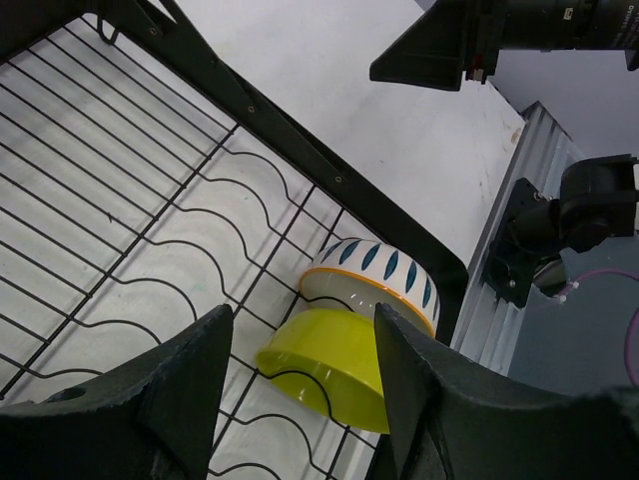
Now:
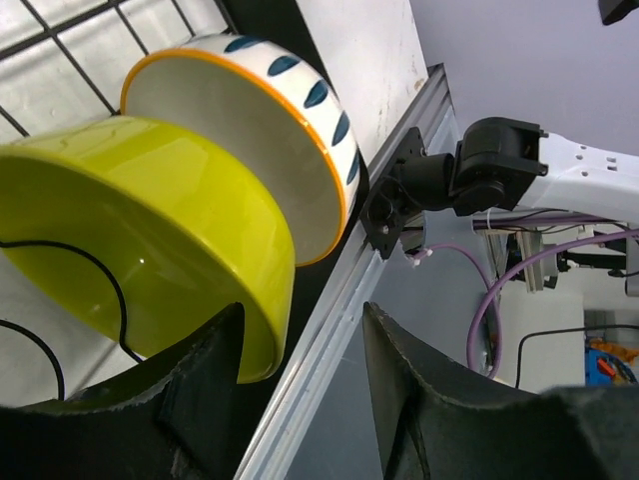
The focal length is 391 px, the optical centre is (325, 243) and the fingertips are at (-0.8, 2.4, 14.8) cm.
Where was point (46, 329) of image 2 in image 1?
[293, 414]
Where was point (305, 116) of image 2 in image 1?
[384, 285]
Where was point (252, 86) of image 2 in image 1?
[355, 279]
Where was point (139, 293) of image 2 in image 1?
[332, 388]
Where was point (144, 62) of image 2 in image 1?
[306, 277]
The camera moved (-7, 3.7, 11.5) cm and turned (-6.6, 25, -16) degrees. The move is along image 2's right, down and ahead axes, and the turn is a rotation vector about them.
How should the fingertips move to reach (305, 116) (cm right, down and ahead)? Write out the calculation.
Same point in image 1: (384, 285)
Lens distortion: small
With the camera's turn undone = (384, 285) rotated by (6.6, -25, 16) degrees = (204, 231)
Disparity in y = 231 − 116 = 115 px
Pixels from centre = 231 − 243 = -12 px
Depth = (focal length × move down − pixels from centre × move ahead) ÷ disparity = (391 × 3.7 − (-12) × 11.5) ÷ 115 = (1446.7 − (-138)) ÷ 115 = 1584.7 ÷ 115 = 13.8 cm
Right of the camera = (x − centre x) × depth ÷ focal length = (305 − 325) × 13.8 ÷ 391 = -0.7 cm
Down from the camera = (y − centre y) × depth ÷ focal length = (116 − 243) × 13.8 ÷ 391 = -4.5 cm
Offset = (right, down, depth) − fingertips = (-0.7, -4.5, 13.8) − (-0.8, 2.4, 14.8) = (0.1, -6.9, -1.0) cm
Between the fingers? no
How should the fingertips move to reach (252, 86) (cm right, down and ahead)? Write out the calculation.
Same point in image 1: (355, 279)
Lens distortion: small
With the camera's turn undone = (355, 279) rotated by (6.6, -25, 16) degrees = (175, 217)
Disparity in y = 217 − 86 = 131 px
Pixels from centre = 217 − 243 = -26 px
Depth = (focal length × move down − pixels from centre × move ahead) ÷ disparity = (391 × 3.7 − (-26) × 11.5) ÷ 131 = (1446.7 − (-299)) ÷ 131 = 1745.7 ÷ 131 = 13.3 cm
Right of the camera = (x − centre x) × depth ÷ focal length = (252 − 325) × 13.3 ÷ 391 = -2.5 cm
Down from the camera = (y − centre y) × depth ÷ focal length = (86 − 243) × 13.3 ÷ 391 = -5.3 cm
Offset = (right, down, depth) − fingertips = (-2.5, -5.3, 13.3) − (-0.8, 2.4, 14.8) = (-1.7, -7.7, -1.5) cm
Between the fingers? no
